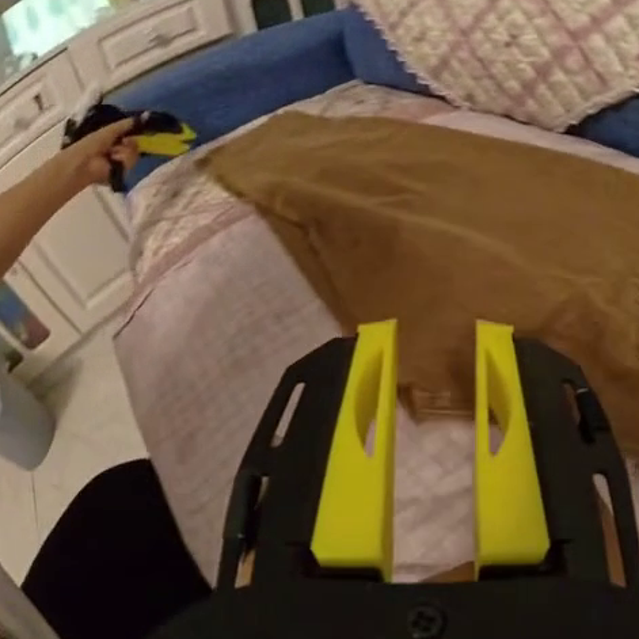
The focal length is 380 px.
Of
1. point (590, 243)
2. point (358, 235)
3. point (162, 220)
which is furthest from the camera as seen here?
point (162, 220)

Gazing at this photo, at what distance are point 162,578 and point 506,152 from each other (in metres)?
1.223

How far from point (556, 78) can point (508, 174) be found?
342mm

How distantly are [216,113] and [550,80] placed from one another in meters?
1.547

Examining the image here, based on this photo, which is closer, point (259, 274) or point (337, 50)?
point (259, 274)

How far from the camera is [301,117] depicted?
5.386ft

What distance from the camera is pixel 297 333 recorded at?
0.742m

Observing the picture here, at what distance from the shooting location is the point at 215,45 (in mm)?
2091

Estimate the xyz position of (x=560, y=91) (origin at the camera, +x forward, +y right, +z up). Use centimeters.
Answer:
(80.0, 60.7, 65.2)

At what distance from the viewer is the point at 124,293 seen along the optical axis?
2.886 m

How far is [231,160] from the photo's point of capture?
151.8 centimetres

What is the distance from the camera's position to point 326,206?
961mm

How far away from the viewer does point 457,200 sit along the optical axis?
0.836 meters

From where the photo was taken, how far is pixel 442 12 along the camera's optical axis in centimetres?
104.4

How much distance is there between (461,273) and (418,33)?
3.678ft

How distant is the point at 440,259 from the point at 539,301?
0.681ft

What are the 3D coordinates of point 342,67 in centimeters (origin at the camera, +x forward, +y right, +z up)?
(180.2, 3.1, 131.0)

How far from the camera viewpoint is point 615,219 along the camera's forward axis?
0.625 meters

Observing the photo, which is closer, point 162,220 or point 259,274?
point 259,274

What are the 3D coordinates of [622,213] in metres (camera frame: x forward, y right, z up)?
(0.624, 0.627, 0.245)

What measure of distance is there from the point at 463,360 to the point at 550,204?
484 mm

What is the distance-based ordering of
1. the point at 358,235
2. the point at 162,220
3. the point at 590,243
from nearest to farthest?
the point at 590,243 → the point at 358,235 → the point at 162,220

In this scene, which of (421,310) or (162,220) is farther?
(162,220)
